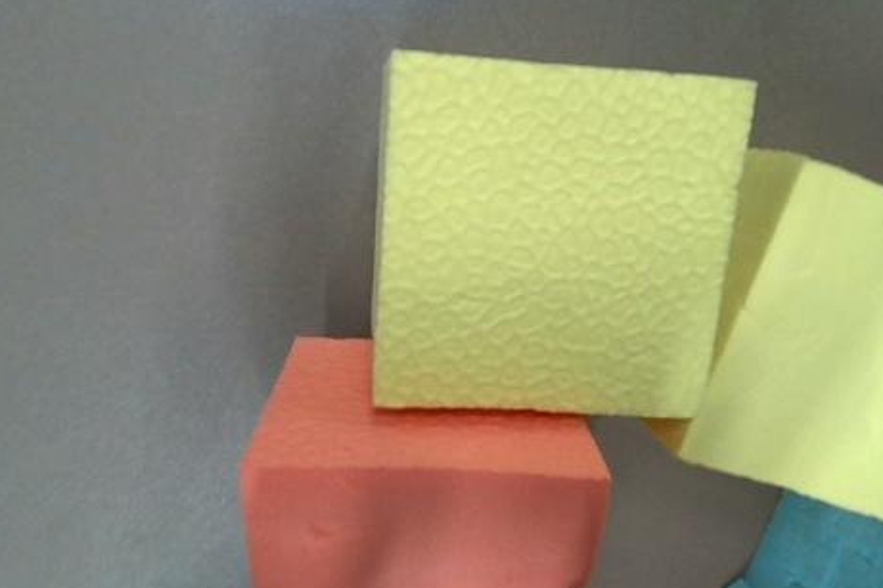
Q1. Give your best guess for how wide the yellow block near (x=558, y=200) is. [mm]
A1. 52

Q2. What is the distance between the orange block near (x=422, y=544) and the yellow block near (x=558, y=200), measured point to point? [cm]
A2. 5.4

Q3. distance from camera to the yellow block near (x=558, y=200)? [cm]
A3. 10.5

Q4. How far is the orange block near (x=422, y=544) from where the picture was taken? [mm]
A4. 108

